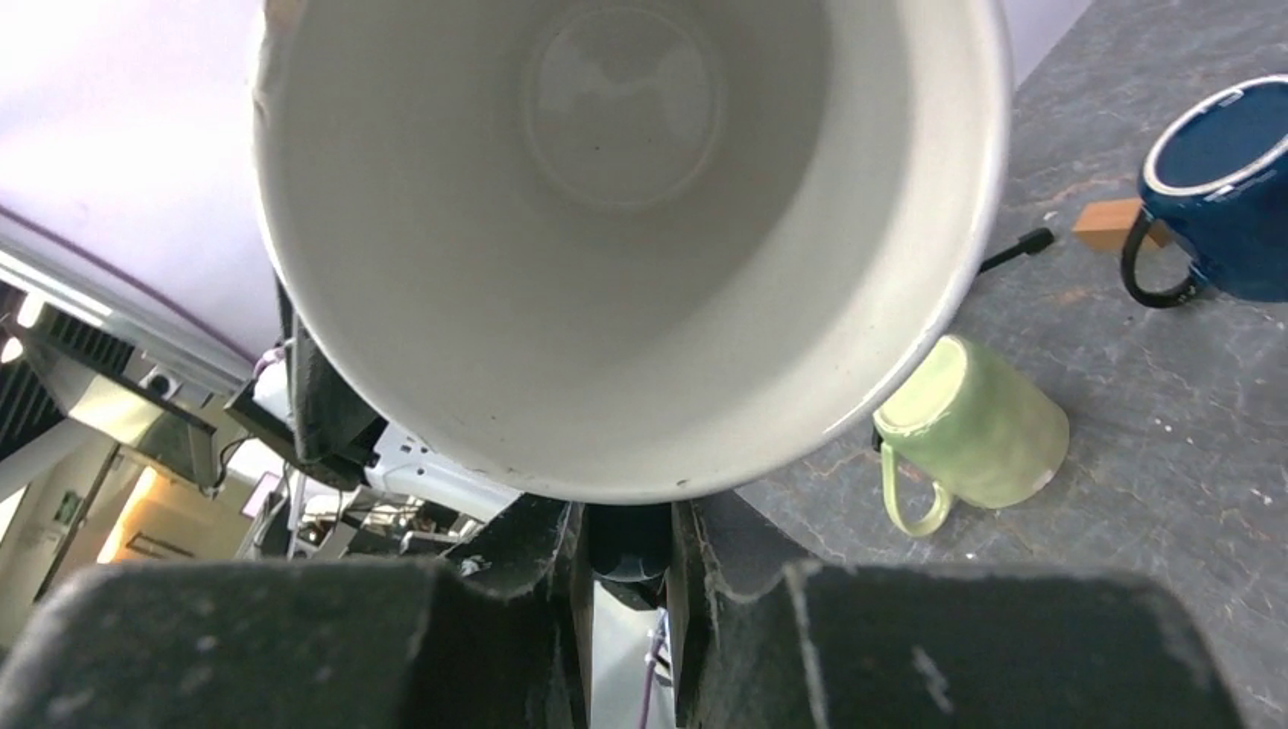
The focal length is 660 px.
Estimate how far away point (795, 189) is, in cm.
11.4
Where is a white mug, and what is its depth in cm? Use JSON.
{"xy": [628, 205], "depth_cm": 13.6}
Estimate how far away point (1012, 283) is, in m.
0.52
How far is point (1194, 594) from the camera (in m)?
0.31
